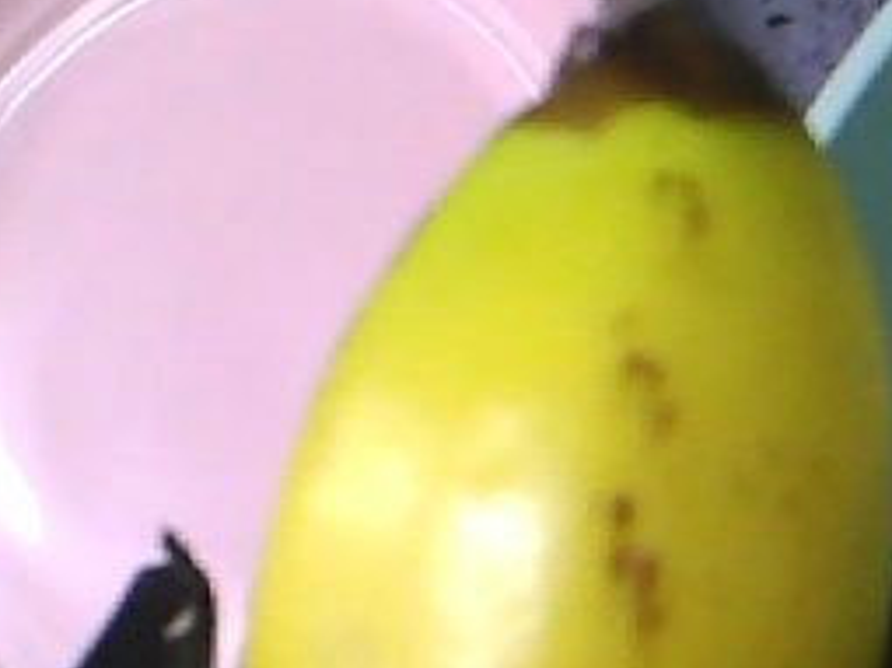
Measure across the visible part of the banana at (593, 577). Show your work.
Real size ≈ 3.3 cm
Endpoints: (279, 515), (882, 635)
Size in pixels = √((882 − 279)² + (635 − 515)²) = 615 px
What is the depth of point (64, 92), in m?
0.339
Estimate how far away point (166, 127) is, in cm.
32.4
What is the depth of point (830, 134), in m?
0.164
